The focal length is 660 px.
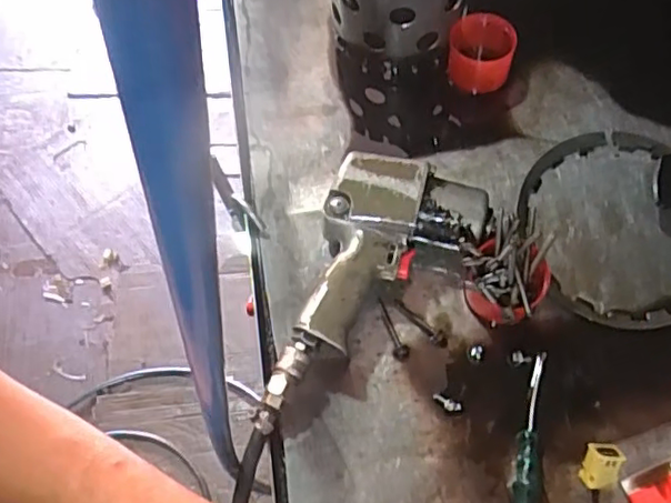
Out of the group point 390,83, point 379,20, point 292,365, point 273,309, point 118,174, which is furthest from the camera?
point 118,174

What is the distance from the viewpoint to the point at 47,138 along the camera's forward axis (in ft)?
5.86

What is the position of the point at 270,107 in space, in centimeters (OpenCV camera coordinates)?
(-6.5, -14.5, 66.9)

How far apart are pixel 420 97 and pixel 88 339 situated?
3.382ft

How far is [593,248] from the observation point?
0.61 m

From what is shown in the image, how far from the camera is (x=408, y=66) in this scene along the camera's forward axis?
0.70 metres

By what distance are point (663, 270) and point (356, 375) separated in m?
0.30

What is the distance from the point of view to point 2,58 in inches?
77.31

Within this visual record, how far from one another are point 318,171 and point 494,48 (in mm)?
235

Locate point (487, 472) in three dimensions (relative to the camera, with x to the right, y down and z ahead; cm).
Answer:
(12.1, 17.6, 52.3)

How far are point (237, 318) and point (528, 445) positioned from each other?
999mm

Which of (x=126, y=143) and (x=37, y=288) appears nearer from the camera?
(x=37, y=288)

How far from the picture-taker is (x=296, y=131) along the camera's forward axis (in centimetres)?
66.4

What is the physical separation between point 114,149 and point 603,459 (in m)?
1.54

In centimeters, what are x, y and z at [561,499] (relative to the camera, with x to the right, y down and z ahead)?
(17.8, 19.5, 51.5)

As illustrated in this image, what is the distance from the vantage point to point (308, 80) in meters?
0.69

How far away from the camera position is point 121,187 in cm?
169.6

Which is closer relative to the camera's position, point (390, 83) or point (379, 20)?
point (379, 20)

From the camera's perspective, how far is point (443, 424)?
543mm

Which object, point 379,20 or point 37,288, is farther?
point 37,288

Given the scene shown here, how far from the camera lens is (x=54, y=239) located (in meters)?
1.60

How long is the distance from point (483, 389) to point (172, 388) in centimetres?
97.5

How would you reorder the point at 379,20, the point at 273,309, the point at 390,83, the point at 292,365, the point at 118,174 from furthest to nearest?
1. the point at 118,174
2. the point at 390,83
3. the point at 379,20
4. the point at 273,309
5. the point at 292,365
